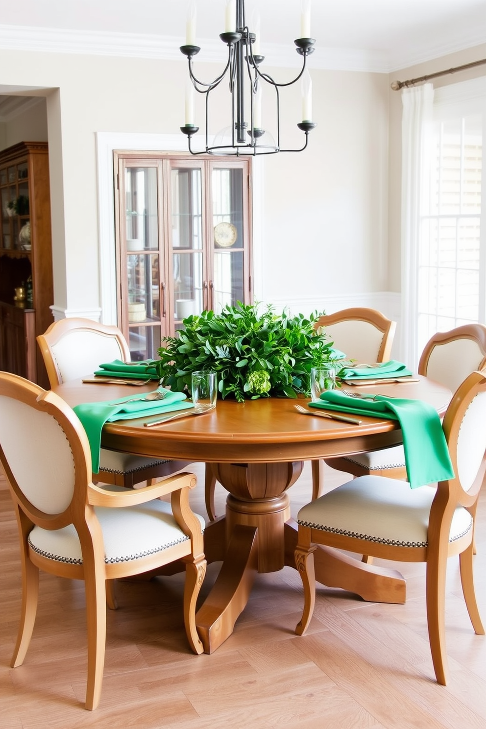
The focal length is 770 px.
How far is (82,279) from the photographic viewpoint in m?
5.13

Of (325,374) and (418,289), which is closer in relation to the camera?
(325,374)

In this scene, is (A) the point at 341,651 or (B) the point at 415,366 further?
(B) the point at 415,366

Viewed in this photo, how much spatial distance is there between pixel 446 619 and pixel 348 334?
1620mm

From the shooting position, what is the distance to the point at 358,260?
19.5ft

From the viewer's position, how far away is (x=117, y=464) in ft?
9.74

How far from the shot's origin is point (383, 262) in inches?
237

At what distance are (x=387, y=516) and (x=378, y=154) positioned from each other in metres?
4.14

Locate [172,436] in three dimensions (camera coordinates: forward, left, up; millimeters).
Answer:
(2191, 202, -207)

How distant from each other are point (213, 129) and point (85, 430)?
3533 millimetres

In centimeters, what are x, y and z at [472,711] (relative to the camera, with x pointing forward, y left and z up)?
(212, -64, -96)

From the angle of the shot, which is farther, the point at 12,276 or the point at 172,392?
the point at 12,276

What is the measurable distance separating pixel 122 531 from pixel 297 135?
4.07m

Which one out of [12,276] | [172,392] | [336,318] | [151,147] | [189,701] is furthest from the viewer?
[12,276]

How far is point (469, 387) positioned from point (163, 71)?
12.4 ft

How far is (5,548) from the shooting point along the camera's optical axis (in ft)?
11.0

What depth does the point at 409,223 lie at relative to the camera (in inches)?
219

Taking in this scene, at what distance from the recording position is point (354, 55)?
5586mm

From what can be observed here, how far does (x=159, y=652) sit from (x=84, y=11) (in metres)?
3.61

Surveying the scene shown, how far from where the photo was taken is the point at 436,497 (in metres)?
2.28

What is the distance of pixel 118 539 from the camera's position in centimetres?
220

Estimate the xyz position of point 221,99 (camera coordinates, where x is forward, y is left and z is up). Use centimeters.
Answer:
(532, 15, 184)

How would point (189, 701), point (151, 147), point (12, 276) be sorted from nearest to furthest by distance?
point (189, 701), point (151, 147), point (12, 276)
